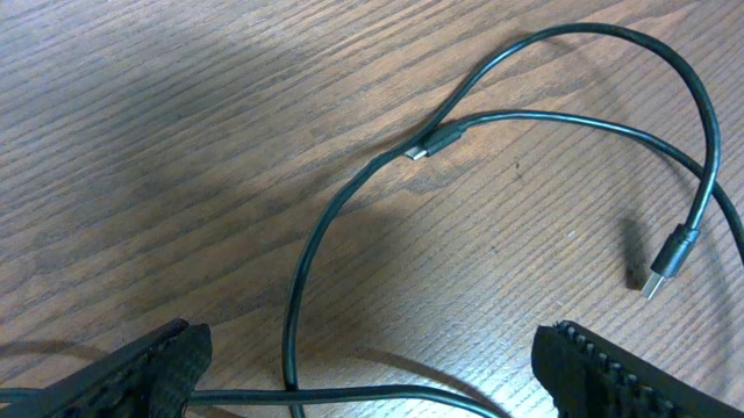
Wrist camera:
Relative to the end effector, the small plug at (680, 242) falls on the right.
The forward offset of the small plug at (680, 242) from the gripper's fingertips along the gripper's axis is 67 mm.
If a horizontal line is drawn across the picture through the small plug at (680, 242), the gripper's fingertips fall below it.
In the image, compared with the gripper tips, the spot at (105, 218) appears higher.
